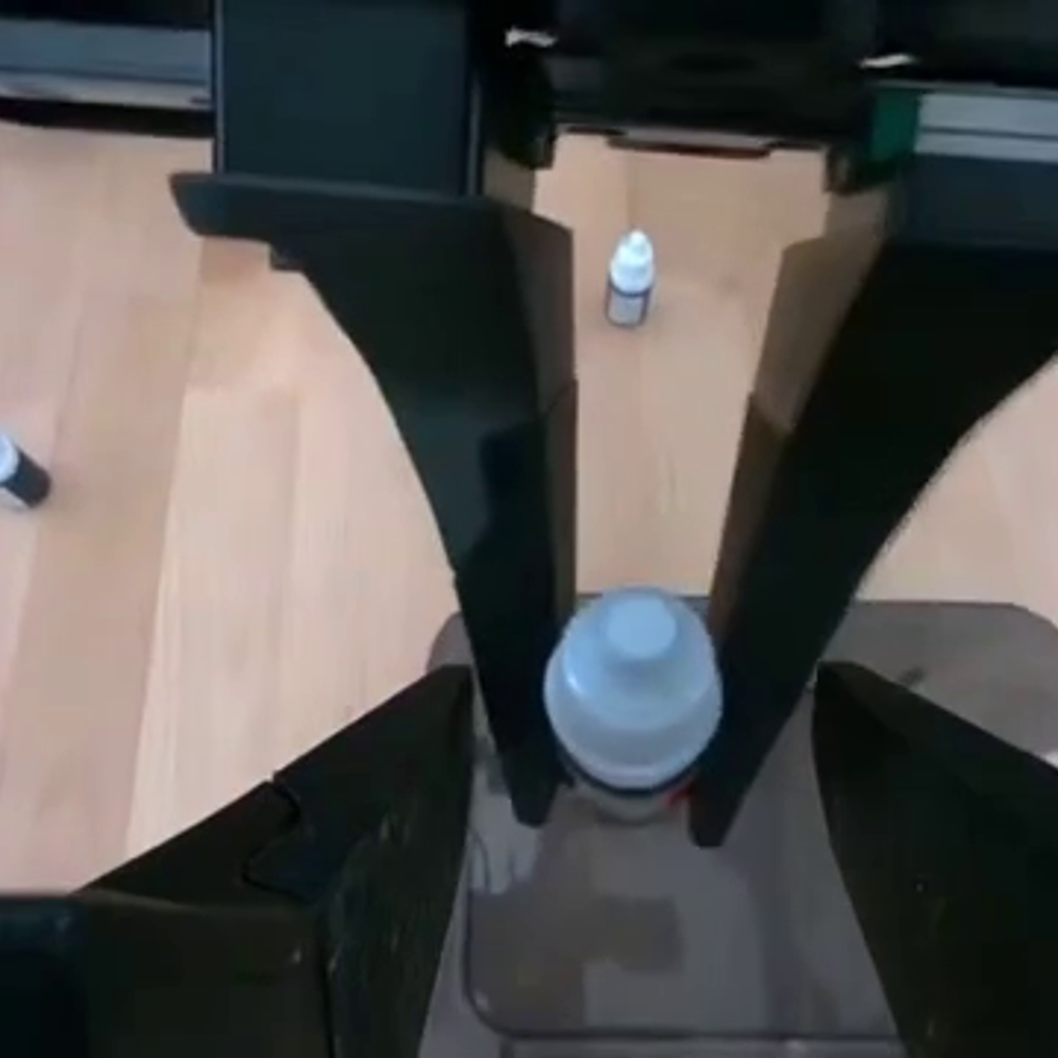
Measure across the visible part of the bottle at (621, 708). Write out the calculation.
Real size ≈ 1.8 cm
Endpoints: (556, 735), (717, 670)
Size in the image = √((717 - 556)² + (735 - 670)²) = 174 px
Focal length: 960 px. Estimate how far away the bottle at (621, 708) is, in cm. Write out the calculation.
Distance = focal length × real size / size in the image = 960 × 1.8 / 174 = 9.9 cm
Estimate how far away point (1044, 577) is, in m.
0.383
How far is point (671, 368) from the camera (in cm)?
40.7
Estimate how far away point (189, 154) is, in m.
0.432
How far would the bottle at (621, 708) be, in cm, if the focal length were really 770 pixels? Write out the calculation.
Distance = focal length × real size / size in the image = 770 × 1.8 / 174 = 8.0 cm
